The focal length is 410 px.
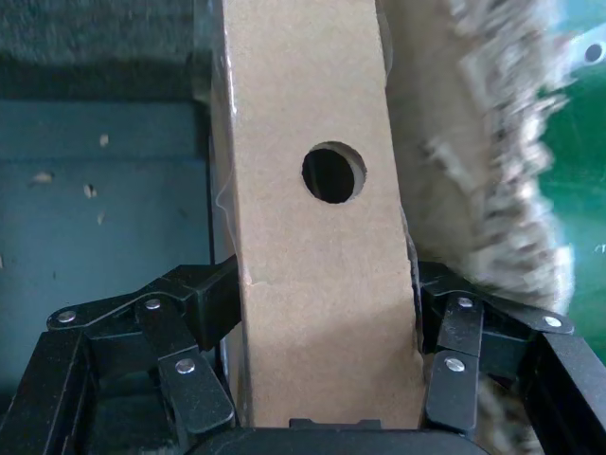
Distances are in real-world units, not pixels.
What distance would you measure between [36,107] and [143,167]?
76 mm

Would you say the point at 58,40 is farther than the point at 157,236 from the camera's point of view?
No

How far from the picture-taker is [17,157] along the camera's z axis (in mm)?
264

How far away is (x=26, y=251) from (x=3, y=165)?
0.061 m

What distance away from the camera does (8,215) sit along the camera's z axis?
0.277m

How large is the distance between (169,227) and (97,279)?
0.063 meters

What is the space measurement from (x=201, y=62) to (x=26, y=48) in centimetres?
8.9

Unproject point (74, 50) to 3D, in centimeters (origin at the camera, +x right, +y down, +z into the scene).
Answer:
(-12.3, -9.5, 21.8)

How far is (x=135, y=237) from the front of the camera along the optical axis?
0.991 ft

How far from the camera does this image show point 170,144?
0.951 feet

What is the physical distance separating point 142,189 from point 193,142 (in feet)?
0.171

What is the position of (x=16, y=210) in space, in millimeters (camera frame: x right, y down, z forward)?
(-198, -11, 278)

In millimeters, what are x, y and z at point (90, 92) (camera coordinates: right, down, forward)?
(-135, -86, 258)

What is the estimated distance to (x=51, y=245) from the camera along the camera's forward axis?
28.5 cm

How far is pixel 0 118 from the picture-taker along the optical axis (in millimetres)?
258

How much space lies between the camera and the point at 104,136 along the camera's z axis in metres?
0.276

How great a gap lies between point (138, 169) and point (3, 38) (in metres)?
0.113

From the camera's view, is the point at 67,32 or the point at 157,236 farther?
the point at 157,236

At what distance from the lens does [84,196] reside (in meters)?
0.290

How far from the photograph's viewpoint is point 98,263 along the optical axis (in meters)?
0.295
